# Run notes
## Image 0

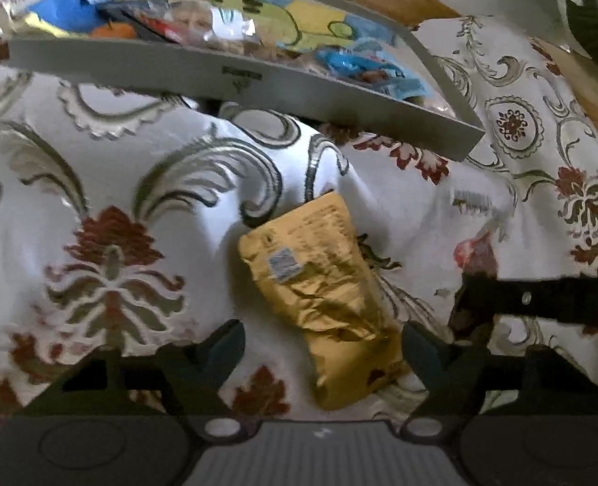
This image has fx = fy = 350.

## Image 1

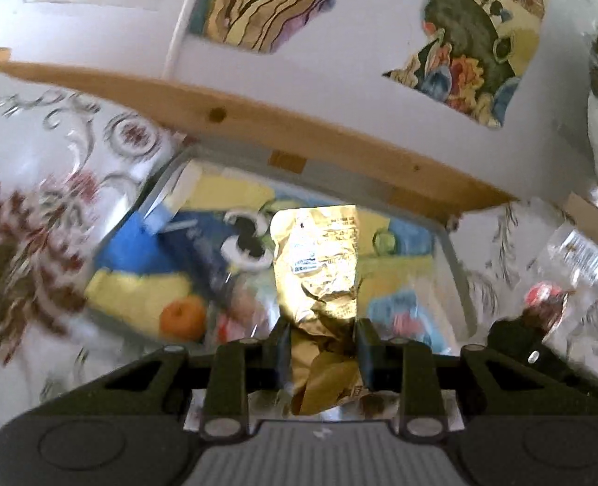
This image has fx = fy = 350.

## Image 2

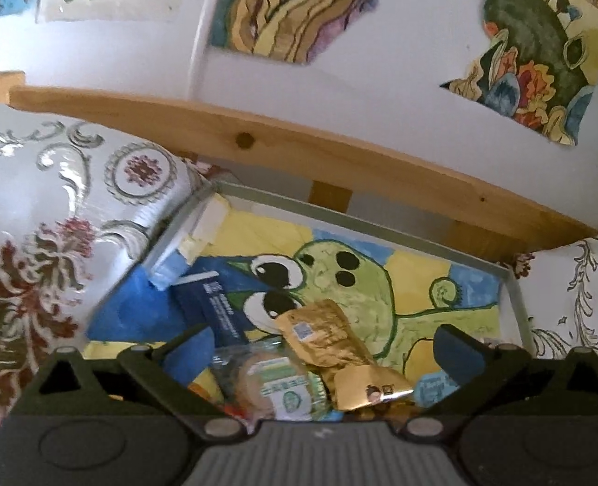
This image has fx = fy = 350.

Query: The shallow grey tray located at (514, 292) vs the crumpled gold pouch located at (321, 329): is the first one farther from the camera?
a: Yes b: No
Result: a
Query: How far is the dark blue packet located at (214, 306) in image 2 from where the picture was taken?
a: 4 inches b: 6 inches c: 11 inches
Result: c
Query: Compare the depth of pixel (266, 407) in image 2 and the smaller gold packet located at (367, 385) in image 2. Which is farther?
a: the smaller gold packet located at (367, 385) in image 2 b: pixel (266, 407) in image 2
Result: a
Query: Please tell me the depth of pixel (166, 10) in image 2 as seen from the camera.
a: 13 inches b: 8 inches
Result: a
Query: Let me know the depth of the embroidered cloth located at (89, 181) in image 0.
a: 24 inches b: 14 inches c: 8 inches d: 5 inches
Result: d
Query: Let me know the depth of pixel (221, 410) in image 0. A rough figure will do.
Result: 3 inches
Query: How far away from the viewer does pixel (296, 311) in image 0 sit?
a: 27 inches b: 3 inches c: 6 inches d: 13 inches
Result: c
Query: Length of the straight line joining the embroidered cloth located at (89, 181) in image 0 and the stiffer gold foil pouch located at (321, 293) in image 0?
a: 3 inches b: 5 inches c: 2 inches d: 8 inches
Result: b
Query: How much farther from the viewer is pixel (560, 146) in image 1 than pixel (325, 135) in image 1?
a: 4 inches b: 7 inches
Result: a
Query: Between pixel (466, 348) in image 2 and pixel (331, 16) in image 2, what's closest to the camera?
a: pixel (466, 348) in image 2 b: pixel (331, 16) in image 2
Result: a
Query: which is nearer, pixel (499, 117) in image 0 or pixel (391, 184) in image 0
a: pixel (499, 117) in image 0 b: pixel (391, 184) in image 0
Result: b
